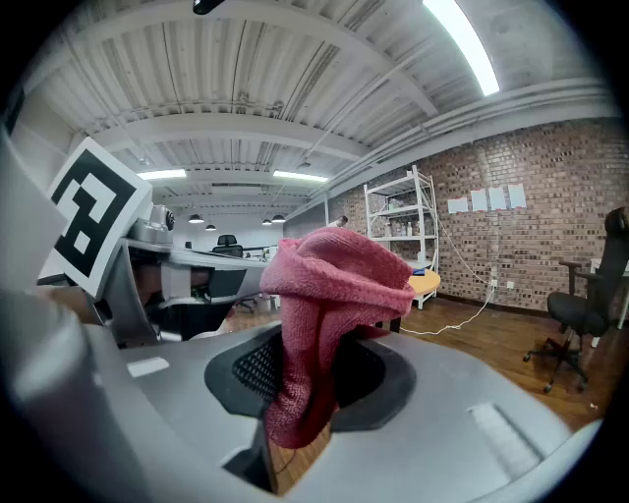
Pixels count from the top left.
Between pixel x=445, y=313 and pixel x=382, y=190, which is nearer the lens? Reply in plain English. Out of pixel x=382, y=190 and pixel x=445, y=313, closest to the camera is pixel x=445, y=313.
Please verify whether the lens is less than 600 centimetres from pixel x=355, y=209. True or false? true
Guess how far pixel x=384, y=128 is from the lens. In centimeters, please. Reply in plain English. The image puts pixel x=384, y=128 at a depth of 209 centimetres.
